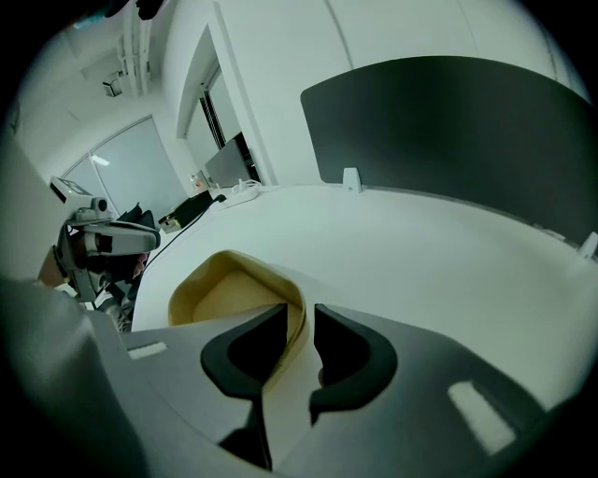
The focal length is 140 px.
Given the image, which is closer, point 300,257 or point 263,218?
point 300,257

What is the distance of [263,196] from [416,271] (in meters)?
0.486

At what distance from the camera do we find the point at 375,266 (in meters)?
0.157

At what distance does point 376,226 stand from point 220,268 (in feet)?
0.825

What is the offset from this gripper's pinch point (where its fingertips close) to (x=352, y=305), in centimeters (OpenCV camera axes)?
(6.1, 1.7, 2.4)

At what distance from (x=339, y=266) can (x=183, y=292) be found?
0.217 metres

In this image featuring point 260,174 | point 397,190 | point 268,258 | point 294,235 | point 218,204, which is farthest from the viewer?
point 260,174

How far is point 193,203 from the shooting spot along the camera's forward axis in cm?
59.6

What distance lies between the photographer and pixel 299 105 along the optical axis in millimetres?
363

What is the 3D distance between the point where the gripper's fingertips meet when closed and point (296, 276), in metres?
0.074

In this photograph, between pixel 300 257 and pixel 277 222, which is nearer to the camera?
pixel 300 257

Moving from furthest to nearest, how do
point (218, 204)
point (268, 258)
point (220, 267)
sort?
point (218, 204)
point (268, 258)
point (220, 267)

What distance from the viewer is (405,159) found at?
0.208 metres

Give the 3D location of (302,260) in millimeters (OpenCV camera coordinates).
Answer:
(4, 34, 200)

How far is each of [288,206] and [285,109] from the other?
382mm

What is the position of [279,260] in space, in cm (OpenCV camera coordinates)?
(-3.0, 3.6, 21.2)

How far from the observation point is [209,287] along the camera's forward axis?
0.184m

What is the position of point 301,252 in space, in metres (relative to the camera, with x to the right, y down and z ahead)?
(0.003, 0.023, 0.214)

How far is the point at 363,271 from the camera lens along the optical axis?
158mm

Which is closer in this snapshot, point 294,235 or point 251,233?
point 294,235

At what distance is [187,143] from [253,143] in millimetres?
2277

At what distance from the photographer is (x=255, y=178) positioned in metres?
0.686

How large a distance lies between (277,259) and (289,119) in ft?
1.650

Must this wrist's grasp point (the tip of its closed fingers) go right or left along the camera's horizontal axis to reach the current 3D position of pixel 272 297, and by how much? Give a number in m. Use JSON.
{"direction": "left", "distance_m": 0.025}

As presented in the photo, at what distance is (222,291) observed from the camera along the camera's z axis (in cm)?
18.0

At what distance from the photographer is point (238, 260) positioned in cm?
18.2

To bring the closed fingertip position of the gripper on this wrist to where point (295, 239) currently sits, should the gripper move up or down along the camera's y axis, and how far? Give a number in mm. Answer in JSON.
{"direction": "up", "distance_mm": 49}
